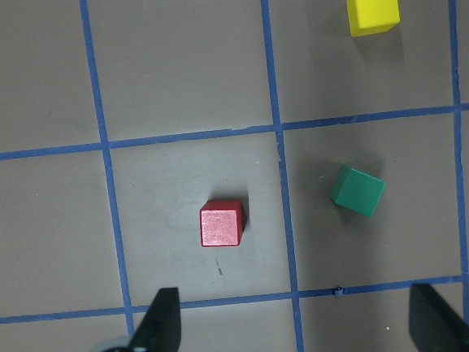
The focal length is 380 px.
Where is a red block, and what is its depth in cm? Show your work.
Location: (223, 221)
Opposite edges: (222, 201), (222, 245)
Size in pixels = 245 - 201 = 44 px
Physical size: about 5.9 cm
Distance = focal length * physical size / size in pixels = 380 * 5.9 / 44 = 51.0 cm
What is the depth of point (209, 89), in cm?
50.6
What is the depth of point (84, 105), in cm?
51.1
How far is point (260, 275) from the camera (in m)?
0.532
